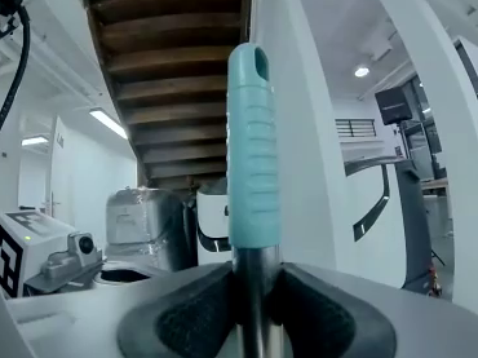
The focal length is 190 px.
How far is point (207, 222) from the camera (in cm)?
128.6
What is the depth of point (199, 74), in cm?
165.3
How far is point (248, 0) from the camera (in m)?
1.206
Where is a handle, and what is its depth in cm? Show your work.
Position in the image: (251, 111)
Opposite edges: (229, 147), (276, 145)
Size in pixels = sqrt((276 - 229)^2 + (147 - 145)^2) = 47 px
Actual size: about 2.3 cm
Distance = focal length * actual size / size in pixels = 190 * 2.3 / 47 = 9.3 cm
